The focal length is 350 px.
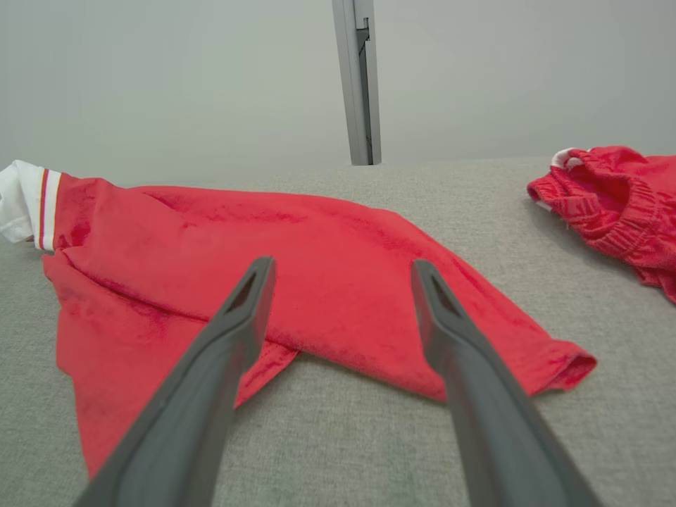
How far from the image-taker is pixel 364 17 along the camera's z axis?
56.0cm

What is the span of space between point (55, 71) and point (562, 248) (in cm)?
95.7

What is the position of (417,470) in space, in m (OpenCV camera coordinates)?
(0.033, 0.090, 0.141)

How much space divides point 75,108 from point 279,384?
87.3cm

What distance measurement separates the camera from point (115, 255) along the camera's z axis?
0.239 meters

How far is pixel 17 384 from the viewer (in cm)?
20.3

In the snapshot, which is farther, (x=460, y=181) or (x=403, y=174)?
(x=403, y=174)

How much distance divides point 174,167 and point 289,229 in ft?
2.142

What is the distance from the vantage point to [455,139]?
64.3 cm

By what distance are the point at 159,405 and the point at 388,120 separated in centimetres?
66.1

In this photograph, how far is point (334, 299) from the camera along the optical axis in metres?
0.190

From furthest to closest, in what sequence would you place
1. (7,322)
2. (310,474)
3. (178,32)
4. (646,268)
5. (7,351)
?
(178,32)
(7,322)
(7,351)
(646,268)
(310,474)

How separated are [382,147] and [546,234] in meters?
0.480

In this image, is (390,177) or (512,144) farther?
(512,144)

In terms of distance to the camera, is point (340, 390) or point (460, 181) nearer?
point (340, 390)

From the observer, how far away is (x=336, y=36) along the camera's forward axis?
580 millimetres

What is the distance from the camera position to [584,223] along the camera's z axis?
213 millimetres

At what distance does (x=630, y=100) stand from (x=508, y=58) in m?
0.221

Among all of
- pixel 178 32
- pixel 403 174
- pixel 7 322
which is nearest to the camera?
pixel 7 322

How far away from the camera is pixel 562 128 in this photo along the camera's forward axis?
59.4cm

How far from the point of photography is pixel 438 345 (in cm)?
8.2

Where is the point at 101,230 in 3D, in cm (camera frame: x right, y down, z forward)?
(-18.5, -1.8, 26.9)

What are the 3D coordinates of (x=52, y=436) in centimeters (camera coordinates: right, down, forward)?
(-14.7, 9.4, 17.5)
